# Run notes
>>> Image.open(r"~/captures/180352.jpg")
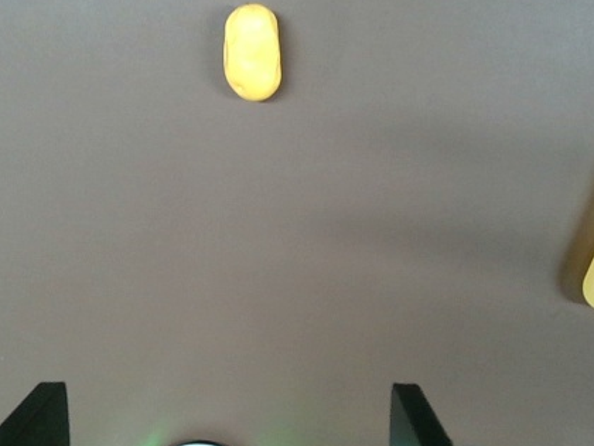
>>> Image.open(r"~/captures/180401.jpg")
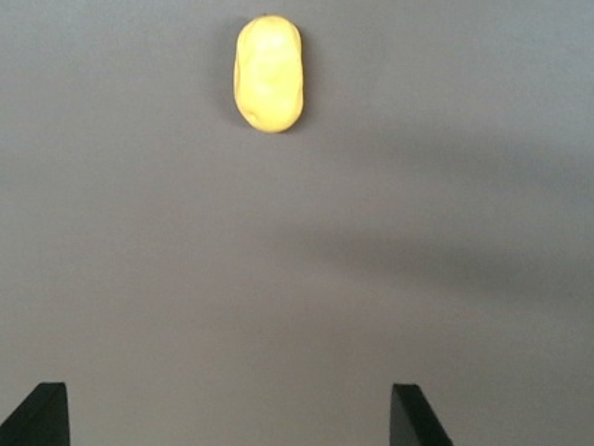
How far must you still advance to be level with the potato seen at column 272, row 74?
~26.1 cm.
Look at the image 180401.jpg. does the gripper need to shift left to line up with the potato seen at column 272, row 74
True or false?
False.
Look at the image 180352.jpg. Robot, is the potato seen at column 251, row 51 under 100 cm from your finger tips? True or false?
True.
